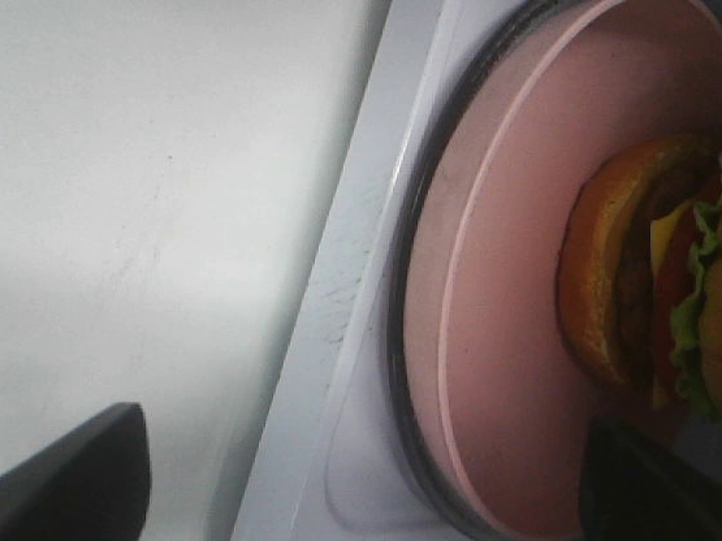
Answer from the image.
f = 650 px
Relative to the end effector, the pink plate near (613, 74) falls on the right.
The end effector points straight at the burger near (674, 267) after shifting 10.0 centimeters right and 0.3 centimeters up.
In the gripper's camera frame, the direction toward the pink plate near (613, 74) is up.
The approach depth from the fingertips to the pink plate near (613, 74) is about 14.8 centimeters.
